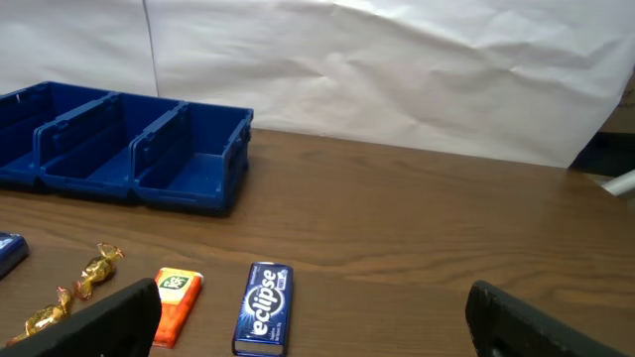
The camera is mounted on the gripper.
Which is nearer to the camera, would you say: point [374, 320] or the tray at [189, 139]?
point [374, 320]
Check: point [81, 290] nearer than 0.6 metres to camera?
yes
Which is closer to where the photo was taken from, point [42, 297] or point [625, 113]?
point [42, 297]
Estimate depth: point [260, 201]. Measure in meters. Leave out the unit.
0.417
